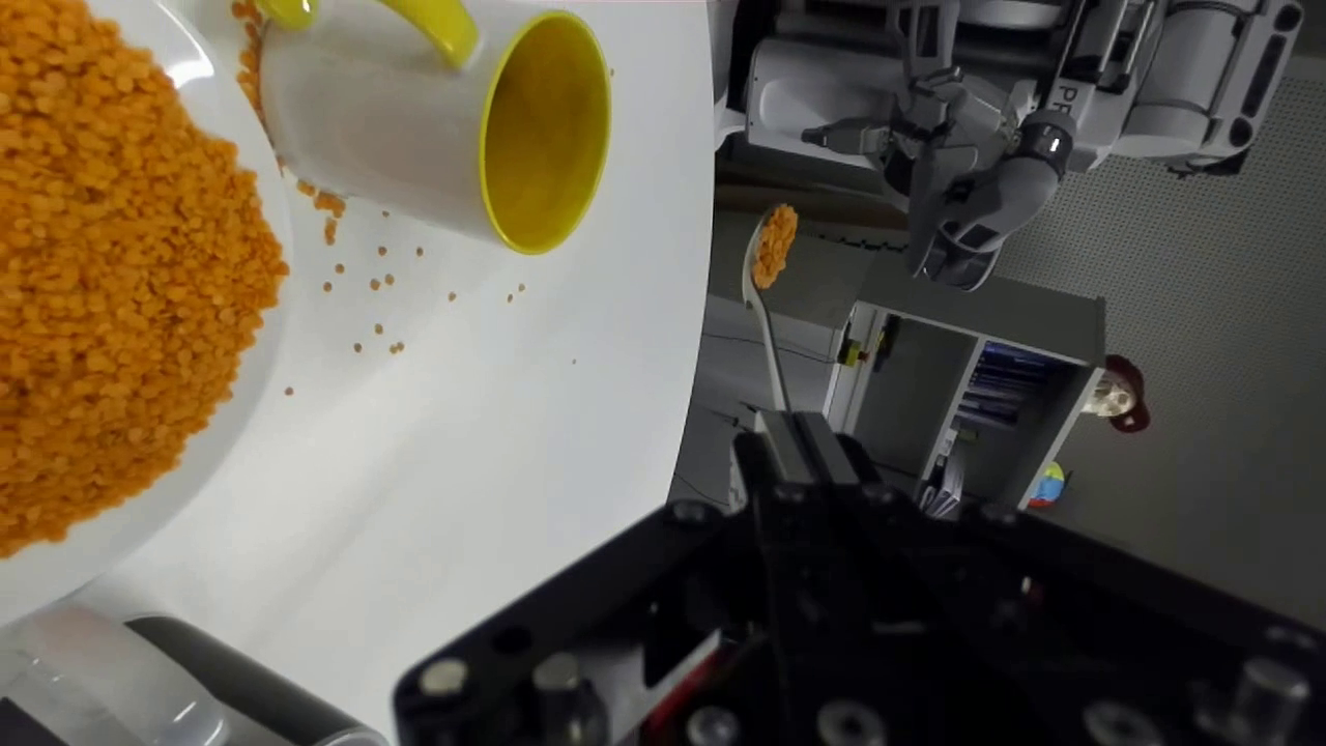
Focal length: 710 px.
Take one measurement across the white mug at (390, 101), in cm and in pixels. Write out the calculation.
Physical size ≈ 12.2 cm
Endpoints: (261, 77), (608, 144)
Size in the image = √((608 − 261)² + (144 − 77)²) = 353 px
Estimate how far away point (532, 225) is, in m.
0.27
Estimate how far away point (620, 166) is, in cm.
51.0
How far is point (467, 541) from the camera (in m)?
0.47
